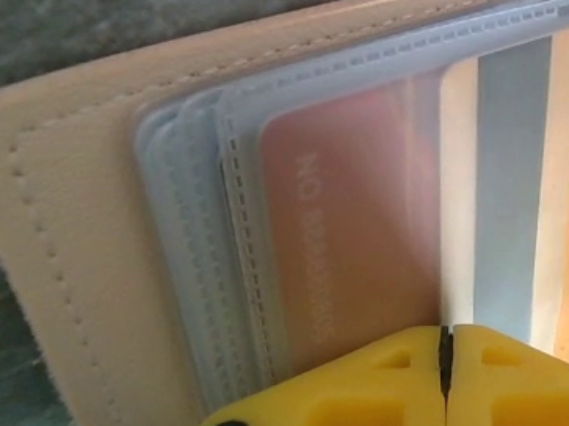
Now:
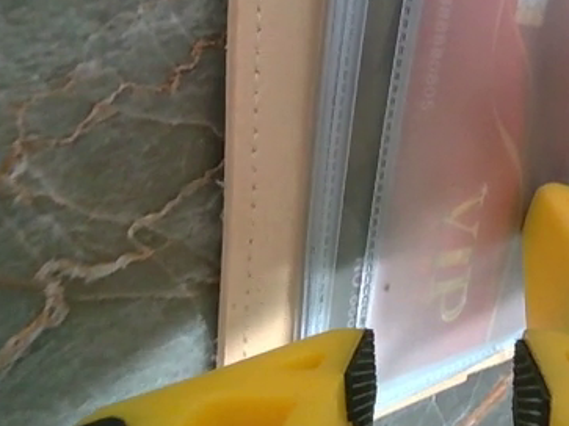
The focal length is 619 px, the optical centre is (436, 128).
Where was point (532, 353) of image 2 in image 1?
on the gripper
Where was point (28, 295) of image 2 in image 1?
out of view
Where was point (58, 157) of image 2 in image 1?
out of view
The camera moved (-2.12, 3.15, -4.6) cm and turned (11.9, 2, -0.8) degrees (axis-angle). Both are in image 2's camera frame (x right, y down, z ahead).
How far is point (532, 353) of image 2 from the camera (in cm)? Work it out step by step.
Same point in image 1: it moves with the camera, so can't triangulate
Depth by eye ≈ 8.1 cm
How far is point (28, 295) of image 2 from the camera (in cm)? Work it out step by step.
Same point in image 1: out of view, so can't triangulate
Depth by eye ≈ 8.2 cm
